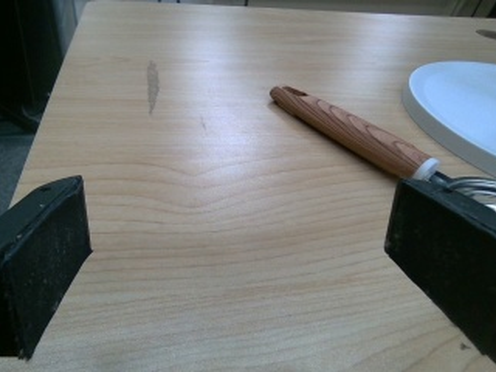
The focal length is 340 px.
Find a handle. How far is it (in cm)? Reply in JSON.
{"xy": [375, 143], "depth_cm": 19.9}
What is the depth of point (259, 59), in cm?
31.9
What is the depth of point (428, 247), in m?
0.080
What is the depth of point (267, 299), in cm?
13.5
